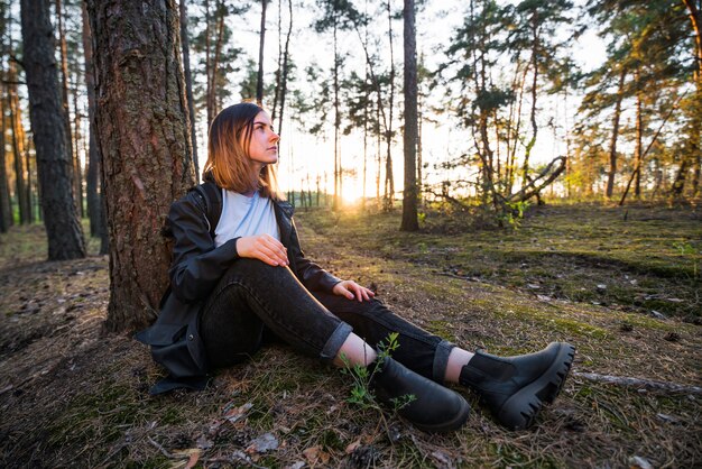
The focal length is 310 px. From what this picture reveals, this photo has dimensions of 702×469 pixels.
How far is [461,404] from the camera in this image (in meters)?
1.41

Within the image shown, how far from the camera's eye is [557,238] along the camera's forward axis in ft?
21.4

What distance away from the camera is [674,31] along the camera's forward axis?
9.27 metres

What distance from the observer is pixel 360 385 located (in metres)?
1.55

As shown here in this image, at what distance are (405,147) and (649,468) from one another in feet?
28.3

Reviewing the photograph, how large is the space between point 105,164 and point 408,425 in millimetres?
2648

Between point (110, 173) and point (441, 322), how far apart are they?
2.74 m

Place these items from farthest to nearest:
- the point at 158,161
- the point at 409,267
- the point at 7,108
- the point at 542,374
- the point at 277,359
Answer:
the point at 7,108
the point at 409,267
the point at 158,161
the point at 277,359
the point at 542,374

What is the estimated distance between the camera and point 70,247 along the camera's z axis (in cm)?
678

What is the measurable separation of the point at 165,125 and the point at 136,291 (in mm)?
1265

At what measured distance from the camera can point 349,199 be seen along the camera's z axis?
103ft

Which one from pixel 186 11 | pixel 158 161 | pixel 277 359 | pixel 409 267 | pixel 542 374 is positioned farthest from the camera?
pixel 186 11

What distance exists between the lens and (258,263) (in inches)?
64.7

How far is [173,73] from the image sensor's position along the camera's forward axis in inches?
93.5

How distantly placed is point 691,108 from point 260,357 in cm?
1069

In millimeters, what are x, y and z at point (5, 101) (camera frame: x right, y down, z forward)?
(-17532, -6734, 15914)

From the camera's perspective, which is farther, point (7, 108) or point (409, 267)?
point (7, 108)

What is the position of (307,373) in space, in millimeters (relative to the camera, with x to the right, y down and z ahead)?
(-251, 807, 1829)

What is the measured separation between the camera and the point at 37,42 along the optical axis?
20.4 feet

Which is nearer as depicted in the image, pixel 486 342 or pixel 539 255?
pixel 486 342

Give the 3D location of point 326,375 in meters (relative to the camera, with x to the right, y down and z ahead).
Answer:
(-0.14, 0.80, 1.80)

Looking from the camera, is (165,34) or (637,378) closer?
(637,378)

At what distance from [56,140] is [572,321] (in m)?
9.06
